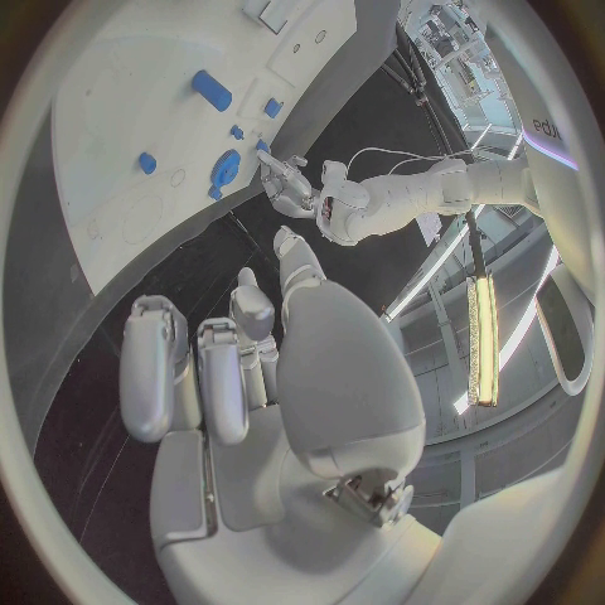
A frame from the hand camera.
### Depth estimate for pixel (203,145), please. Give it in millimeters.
about 168 millimeters

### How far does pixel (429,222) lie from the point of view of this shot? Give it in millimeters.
about 935 millimeters

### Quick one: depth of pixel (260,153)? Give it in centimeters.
about 28.1 centimeters

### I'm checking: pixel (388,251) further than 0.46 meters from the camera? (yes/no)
yes

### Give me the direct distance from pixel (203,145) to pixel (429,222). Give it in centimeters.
about 134.0 centimeters

